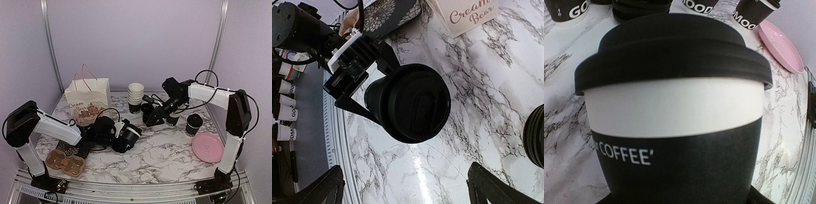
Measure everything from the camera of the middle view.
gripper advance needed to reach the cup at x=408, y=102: 67 millimetres
